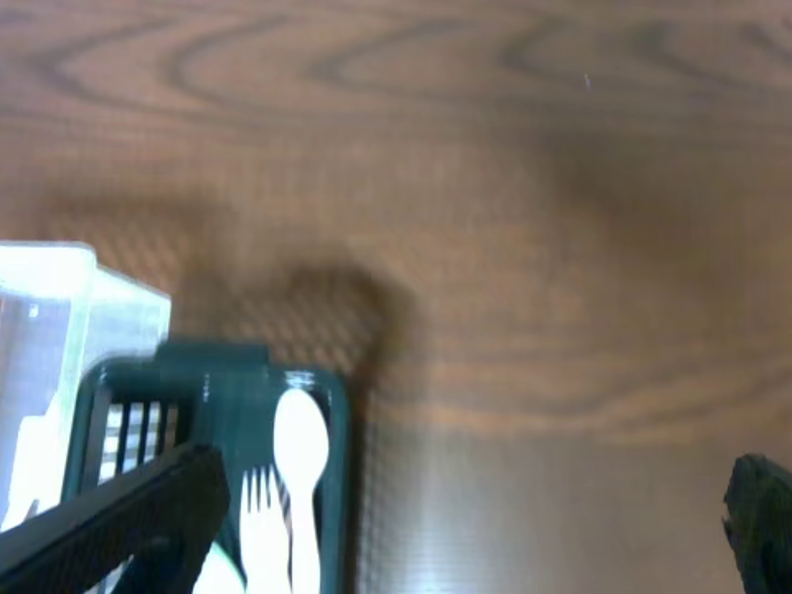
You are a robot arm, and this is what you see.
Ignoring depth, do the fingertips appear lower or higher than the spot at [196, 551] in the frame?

Higher

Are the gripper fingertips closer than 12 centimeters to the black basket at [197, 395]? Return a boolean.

False

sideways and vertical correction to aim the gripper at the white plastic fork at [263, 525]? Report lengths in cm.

11.9 left; 17.3 down

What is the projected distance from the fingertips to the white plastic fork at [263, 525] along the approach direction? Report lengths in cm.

14.7

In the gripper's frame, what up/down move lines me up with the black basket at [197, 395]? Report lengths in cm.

11.9 down

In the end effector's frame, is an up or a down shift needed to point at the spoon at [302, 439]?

down

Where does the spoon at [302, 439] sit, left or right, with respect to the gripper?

left

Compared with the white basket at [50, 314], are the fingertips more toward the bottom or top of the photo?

Bottom

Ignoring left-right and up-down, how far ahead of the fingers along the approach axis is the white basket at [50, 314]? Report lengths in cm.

23.3

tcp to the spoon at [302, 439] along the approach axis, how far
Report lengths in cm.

17.7

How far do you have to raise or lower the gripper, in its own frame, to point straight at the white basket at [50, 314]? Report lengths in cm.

8.3 down

